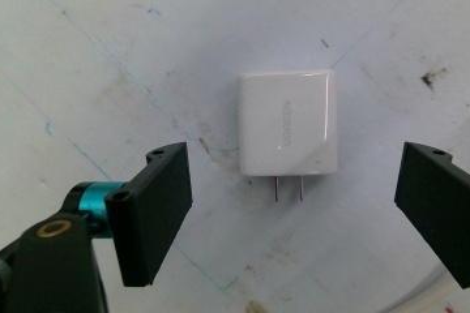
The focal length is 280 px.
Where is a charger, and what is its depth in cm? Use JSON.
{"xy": [286, 99], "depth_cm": 13.1}
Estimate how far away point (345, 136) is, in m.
0.155
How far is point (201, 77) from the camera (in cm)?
15.6
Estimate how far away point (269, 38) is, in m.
0.152
